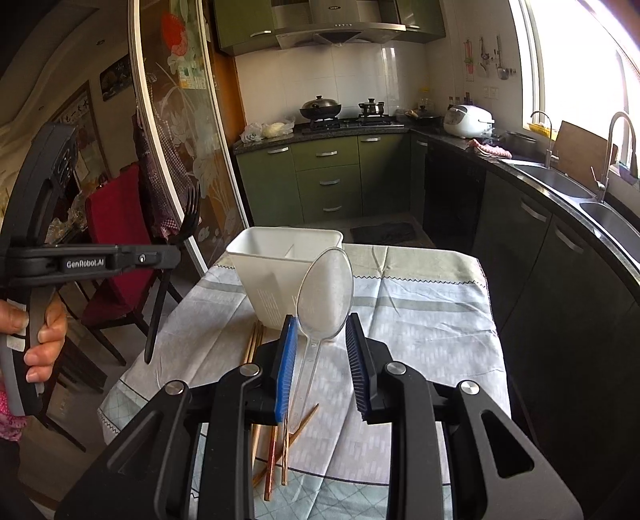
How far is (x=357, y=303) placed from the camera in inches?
16.20

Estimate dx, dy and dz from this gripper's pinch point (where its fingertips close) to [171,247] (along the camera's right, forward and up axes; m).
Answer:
(-0.124, 0.052, 0.050)

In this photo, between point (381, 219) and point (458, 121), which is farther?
point (381, 219)

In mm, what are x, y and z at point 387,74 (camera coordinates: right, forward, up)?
(612, 1637, 1672)

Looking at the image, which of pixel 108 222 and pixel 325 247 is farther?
pixel 108 222

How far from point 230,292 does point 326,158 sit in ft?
4.688

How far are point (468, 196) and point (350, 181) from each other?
0.938 m

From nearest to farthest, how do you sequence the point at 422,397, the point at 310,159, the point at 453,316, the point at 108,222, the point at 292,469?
the point at 422,397
the point at 292,469
the point at 453,316
the point at 108,222
the point at 310,159

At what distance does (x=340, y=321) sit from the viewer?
0.447ft

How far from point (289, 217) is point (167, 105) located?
1287mm

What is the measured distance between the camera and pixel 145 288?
1.056 m

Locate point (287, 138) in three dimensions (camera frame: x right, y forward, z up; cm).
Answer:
(-21.5, 154.7, 87.0)

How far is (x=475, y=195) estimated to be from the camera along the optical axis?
937mm

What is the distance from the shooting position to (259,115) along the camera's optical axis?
1.839 meters

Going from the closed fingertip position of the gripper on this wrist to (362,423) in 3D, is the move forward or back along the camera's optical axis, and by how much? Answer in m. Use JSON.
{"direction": "forward", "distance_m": 0.121}

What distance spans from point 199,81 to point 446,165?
1501 mm

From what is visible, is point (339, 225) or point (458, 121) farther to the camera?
point (339, 225)

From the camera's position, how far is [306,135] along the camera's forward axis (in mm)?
1546

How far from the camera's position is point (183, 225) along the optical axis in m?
0.198

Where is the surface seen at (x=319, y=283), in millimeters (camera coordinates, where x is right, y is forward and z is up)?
(1, 146, -11)

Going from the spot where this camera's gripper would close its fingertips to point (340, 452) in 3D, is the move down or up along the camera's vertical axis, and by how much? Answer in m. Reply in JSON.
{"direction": "down", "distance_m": 0.182}

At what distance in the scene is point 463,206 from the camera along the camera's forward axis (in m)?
1.069

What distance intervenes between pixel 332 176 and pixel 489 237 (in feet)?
3.842

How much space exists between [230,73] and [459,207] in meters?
1.994

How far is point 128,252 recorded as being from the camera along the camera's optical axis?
5.34 inches

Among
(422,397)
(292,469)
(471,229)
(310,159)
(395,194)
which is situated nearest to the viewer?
(422,397)

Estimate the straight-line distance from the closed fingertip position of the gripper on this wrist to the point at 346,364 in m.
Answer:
0.222
